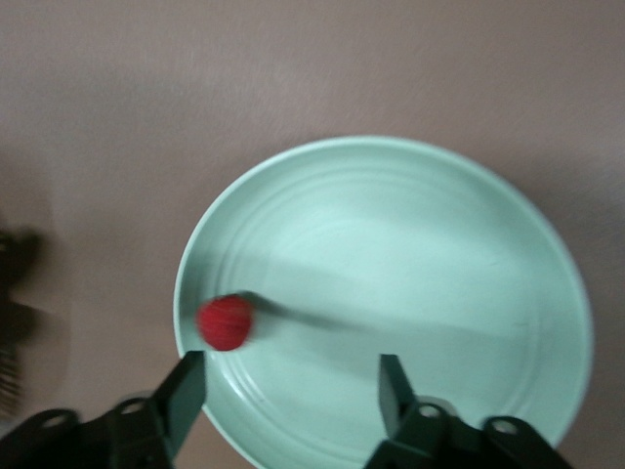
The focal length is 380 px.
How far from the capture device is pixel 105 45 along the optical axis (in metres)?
0.205

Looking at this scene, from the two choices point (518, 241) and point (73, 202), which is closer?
point (518, 241)

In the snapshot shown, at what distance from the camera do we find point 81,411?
27.5 cm

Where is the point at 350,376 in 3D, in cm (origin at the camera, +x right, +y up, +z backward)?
(1.9, -7.7, -21.1)

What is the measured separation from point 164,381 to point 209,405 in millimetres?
98

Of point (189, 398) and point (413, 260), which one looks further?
point (413, 260)

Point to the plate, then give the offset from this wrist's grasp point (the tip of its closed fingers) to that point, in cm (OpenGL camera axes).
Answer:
[411, 245], offset (5.8, 5.9, -2.4)

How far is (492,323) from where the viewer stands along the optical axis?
186 millimetres

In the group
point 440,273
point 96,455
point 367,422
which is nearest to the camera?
point 96,455

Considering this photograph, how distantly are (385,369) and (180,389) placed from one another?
0.074 meters

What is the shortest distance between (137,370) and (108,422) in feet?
0.547

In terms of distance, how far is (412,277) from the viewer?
0.192 meters

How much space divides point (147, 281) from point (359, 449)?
16.2 cm

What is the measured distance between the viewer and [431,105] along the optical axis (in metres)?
0.177

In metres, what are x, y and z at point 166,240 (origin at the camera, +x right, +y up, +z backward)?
(-0.089, -0.001, -0.225)

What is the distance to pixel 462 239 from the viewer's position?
0.180 m

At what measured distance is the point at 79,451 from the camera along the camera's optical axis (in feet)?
0.330

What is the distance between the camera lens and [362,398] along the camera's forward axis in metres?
0.212
